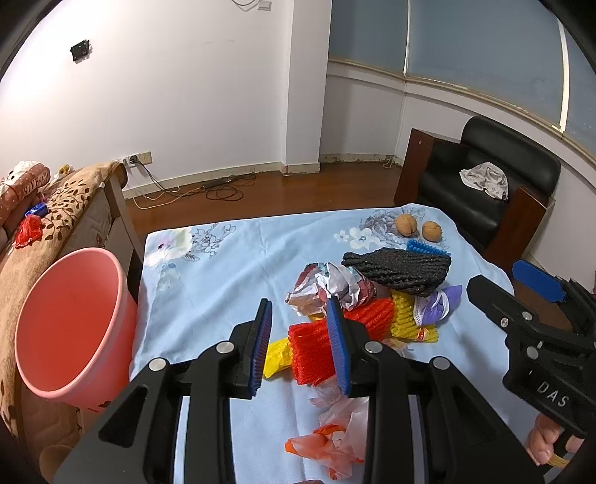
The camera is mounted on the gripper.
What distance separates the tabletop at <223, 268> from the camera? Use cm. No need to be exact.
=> 27
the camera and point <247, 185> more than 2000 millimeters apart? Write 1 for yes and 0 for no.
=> 0
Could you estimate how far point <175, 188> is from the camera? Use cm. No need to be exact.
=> 148
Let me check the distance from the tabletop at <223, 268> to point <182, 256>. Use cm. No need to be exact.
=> 6
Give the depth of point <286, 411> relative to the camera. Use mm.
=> 155
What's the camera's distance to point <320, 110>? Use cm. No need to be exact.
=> 146
